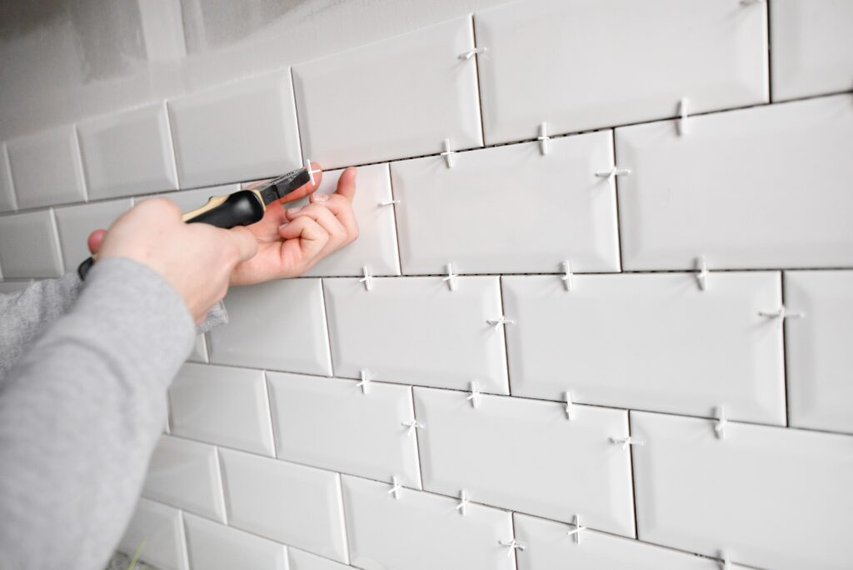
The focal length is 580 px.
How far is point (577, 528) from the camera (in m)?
0.610
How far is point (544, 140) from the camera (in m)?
0.568
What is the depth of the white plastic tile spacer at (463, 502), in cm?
68.1
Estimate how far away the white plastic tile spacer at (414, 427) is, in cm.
70.8
